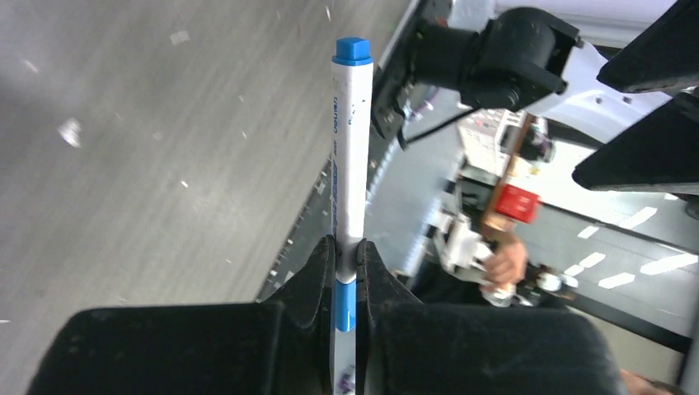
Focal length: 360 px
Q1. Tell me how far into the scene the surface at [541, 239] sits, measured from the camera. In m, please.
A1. 2.955 m

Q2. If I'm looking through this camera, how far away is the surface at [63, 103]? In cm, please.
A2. 13.8 cm

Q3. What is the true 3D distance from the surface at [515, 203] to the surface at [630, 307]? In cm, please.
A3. 177.4 cm

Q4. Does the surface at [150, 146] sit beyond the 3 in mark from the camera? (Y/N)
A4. Y

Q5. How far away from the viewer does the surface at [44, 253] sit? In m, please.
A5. 0.151 m

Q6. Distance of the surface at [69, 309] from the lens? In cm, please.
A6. 16.9 cm

